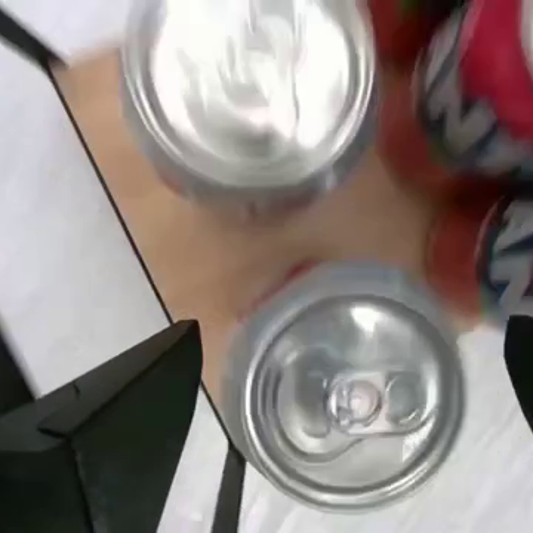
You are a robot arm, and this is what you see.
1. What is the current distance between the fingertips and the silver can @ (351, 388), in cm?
1.6
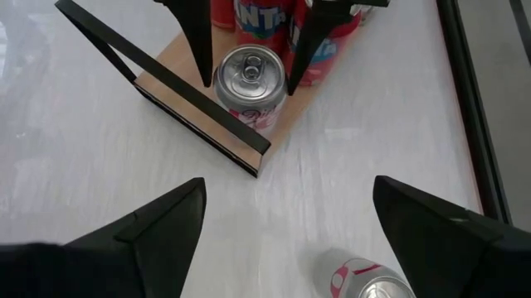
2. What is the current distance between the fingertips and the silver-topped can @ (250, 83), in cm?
13.7
